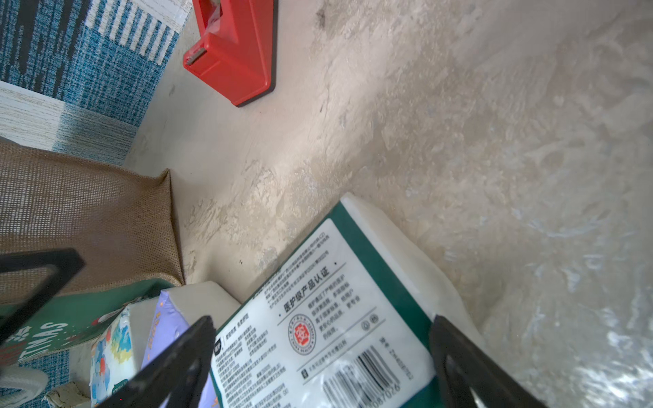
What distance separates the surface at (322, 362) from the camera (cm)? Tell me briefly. Somewhere near 12.2 cm.
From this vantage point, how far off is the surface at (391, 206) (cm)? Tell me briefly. The camera is 15.6 cm from the surface at (391, 206).
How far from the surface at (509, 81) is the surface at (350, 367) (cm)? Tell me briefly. It comes to 16.5 cm.
